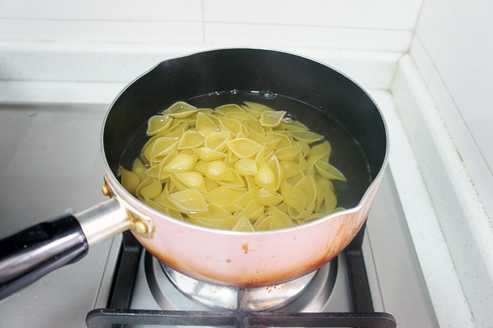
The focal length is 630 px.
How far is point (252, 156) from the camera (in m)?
0.43
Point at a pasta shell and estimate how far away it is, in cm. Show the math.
Location: (188, 201)
Opposite edges: (167, 196), (206, 205)
Span in the image = √((206 - 167)² + (205 - 196)²) = 40 px
Real span ≈ 2.5 cm
Depth = focal length × real span / span in the image = 630 × 2.5 / 40 = 39.4 cm
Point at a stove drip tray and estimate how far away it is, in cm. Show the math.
Location: (237, 297)
Opposite edges: (148, 286), (330, 293)
Span in the image = √((330 - 148)² + (293 - 286)²) = 182 px
Real span ≈ 11.6 cm
Depth = focal length × real span / span in the image = 630 × 11.6 / 182 = 40.2 cm
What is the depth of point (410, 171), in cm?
50.7
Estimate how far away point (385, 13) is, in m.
0.53
